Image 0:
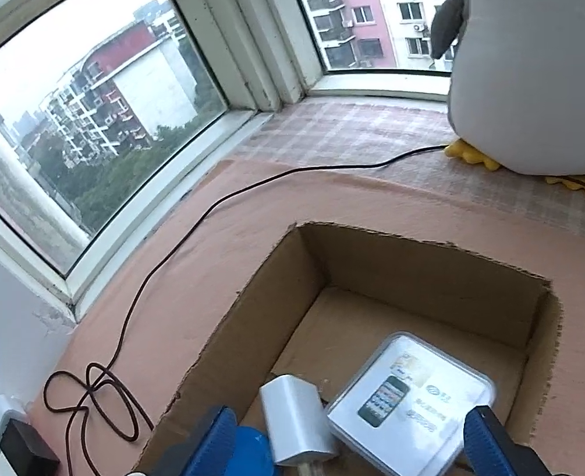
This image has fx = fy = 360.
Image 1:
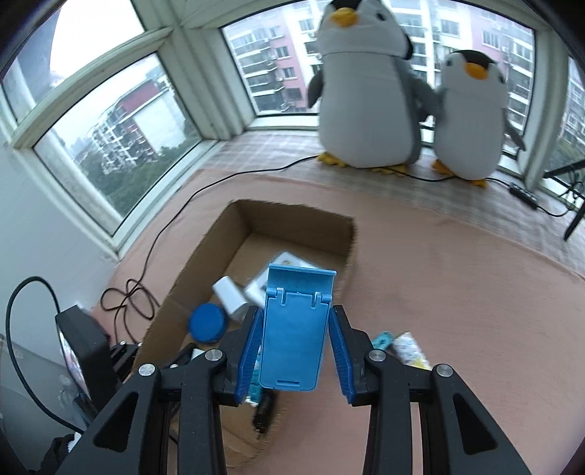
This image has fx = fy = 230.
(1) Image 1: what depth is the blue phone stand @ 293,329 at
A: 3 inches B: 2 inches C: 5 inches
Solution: C: 5 inches
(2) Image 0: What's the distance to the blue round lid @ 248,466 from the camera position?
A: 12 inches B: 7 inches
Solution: B: 7 inches
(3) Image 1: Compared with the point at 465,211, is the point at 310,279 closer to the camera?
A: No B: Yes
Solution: B: Yes
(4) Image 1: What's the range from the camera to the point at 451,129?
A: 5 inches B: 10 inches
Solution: B: 10 inches
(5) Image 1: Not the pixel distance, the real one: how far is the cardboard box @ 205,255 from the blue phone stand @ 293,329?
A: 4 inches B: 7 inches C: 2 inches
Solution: B: 7 inches
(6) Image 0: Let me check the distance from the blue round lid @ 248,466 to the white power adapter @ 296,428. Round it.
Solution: 2 inches
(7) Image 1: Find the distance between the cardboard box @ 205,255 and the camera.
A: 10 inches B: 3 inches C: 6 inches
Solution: A: 10 inches
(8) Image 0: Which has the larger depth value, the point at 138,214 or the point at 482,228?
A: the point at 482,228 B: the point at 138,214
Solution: B: the point at 138,214
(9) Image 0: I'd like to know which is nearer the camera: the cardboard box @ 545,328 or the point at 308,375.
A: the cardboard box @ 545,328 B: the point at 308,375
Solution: A: the cardboard box @ 545,328
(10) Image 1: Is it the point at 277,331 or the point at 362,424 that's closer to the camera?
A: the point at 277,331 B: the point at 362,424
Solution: A: the point at 277,331
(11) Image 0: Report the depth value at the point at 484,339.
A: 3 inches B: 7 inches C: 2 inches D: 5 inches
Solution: B: 7 inches
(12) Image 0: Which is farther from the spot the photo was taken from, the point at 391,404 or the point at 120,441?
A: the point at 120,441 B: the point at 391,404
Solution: A: the point at 120,441
